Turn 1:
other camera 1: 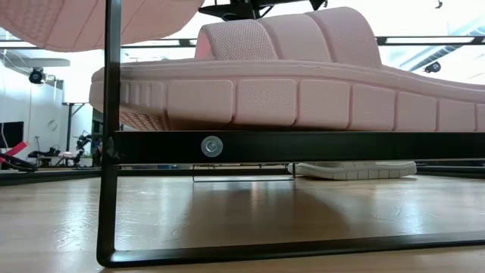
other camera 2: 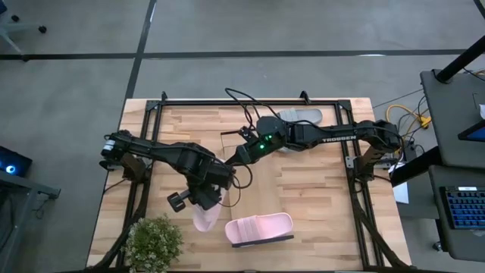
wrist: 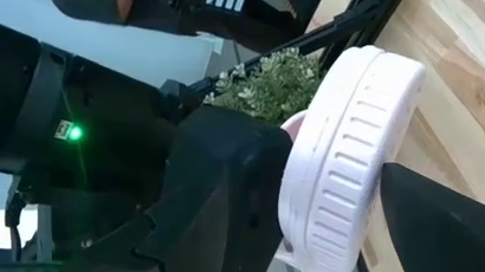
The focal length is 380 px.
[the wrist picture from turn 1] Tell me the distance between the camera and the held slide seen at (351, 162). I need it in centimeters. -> 10.7 cm
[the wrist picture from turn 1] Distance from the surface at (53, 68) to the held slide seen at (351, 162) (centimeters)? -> 11.8 cm
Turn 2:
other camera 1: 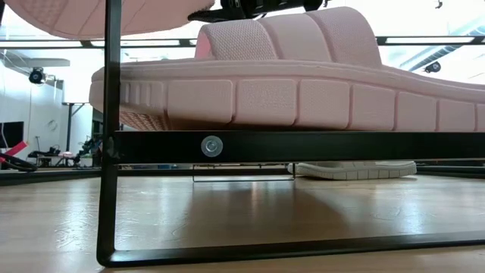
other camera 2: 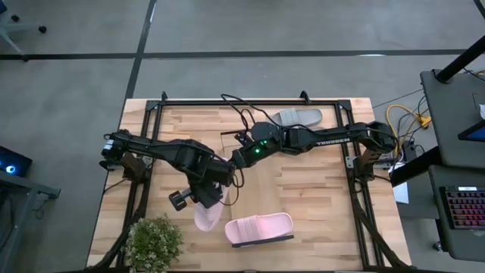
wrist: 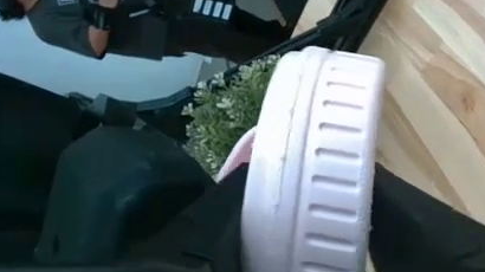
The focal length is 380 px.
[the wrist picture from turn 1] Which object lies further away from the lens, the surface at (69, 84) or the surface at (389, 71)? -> the surface at (69, 84)
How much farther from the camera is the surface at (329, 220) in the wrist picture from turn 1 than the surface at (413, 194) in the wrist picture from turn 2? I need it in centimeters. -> 3.3 cm
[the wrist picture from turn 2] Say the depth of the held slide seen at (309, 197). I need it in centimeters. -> 7.9 cm
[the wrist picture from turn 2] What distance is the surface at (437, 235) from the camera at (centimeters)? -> 6.3 cm
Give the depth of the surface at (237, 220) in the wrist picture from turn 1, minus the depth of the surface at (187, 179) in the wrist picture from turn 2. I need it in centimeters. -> 2.4 cm
